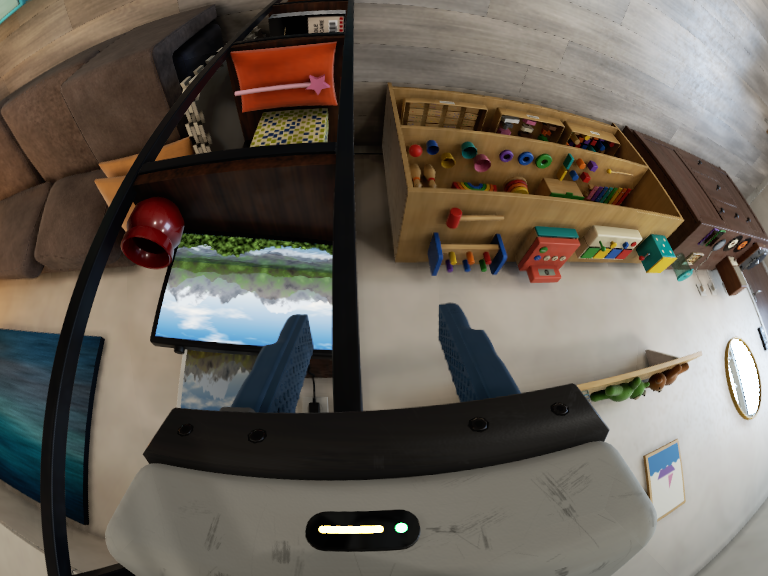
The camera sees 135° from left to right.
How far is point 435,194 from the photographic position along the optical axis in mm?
944

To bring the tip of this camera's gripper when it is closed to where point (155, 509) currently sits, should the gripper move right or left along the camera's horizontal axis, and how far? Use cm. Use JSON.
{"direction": "left", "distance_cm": 4.0}

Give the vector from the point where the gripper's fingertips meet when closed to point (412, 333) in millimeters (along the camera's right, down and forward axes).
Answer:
(104, 139, 966)

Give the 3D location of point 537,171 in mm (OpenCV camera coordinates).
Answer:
(694, -526, 1302)

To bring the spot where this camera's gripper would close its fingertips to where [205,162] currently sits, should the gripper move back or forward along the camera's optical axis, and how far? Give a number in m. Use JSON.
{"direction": "forward", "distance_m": 0.130}

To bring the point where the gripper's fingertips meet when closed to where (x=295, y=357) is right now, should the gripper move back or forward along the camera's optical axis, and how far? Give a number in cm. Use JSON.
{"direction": "back", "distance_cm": 3.4}

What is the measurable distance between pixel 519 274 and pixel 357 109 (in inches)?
42.30

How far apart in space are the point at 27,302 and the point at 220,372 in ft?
5.95

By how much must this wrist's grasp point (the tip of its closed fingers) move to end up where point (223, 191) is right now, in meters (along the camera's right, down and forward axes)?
(-0.167, -0.122, 0.147)

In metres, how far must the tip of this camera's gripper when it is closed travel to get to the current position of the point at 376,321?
0.98

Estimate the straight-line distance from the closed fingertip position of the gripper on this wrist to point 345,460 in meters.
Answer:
0.10

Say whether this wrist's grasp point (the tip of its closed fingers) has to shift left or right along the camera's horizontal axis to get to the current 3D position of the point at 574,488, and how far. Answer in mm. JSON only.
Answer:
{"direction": "right", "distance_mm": 40}

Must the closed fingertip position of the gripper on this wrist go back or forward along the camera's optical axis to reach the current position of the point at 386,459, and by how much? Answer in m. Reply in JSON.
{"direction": "back", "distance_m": 0.103}

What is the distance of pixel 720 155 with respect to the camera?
1466mm

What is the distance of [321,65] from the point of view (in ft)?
1.73

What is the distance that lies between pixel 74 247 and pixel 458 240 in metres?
1.51

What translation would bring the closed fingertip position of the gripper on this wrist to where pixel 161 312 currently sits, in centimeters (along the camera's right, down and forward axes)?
(-23.3, 0.7, 13.1)

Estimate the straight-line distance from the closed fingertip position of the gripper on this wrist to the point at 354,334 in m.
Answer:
0.05

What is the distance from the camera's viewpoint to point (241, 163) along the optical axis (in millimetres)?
294

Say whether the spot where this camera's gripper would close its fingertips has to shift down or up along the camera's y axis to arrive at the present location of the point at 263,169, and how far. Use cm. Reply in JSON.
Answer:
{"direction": "up", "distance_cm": 13.6}
